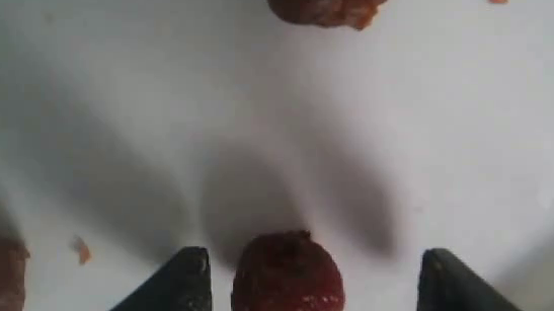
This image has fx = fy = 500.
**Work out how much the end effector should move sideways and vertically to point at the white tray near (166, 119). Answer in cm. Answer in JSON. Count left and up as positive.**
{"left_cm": 3.6, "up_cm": 3.5}

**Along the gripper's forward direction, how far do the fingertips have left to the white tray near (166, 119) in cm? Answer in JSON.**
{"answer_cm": 1.7}

